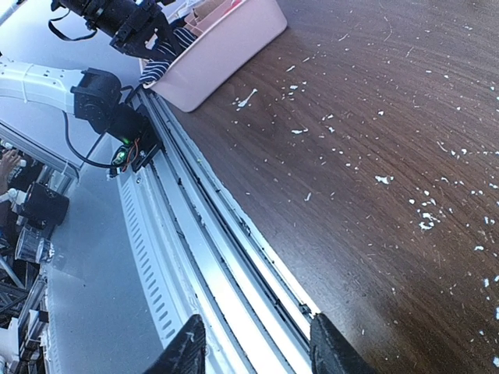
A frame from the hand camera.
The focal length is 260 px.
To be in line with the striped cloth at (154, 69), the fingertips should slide 13.8 cm left.
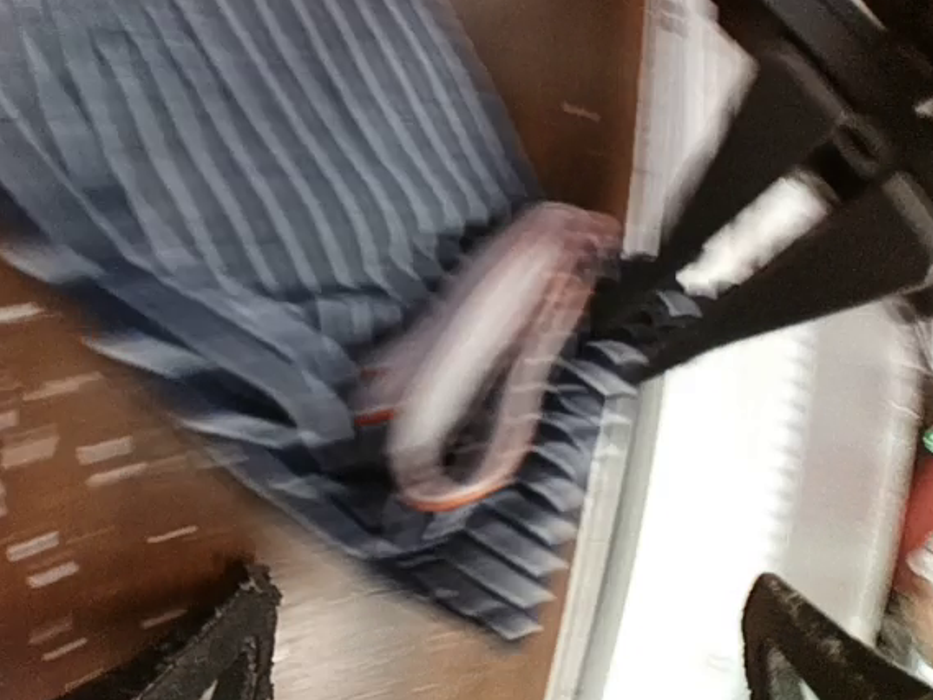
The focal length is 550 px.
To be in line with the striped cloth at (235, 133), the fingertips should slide 5.0 cm left.
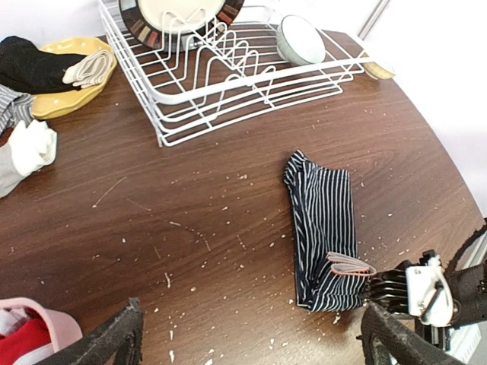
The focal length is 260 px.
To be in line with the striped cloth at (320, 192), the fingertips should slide 8.9 cm right.
